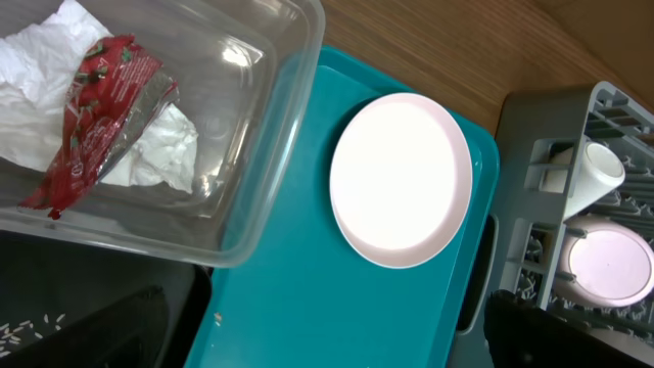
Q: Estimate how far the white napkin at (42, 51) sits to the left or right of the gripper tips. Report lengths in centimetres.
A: 18.8cm left, more or less.
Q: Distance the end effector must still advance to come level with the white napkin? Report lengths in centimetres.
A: Roughly 16.1cm ahead of the tips.
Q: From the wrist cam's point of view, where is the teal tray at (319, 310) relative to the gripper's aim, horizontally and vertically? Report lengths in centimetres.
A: Translate 1.0cm left and 19.9cm down.
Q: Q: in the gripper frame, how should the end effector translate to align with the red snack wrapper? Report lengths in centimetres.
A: Move 13.3cm left and 3.3cm up to align with the red snack wrapper.
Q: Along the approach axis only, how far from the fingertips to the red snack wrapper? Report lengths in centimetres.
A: About 14.6cm, forward only.
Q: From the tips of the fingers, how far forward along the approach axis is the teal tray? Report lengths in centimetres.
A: 18.4cm from the fingertips.
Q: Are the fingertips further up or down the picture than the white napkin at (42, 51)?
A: In the picture, the fingertips appear further down.
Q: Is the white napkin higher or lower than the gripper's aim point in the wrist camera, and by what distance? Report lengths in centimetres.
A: The white napkin is 5.6cm up.
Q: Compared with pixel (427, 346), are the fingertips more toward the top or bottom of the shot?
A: The fingertips are nearer the top of the shot than pixel (427, 346).
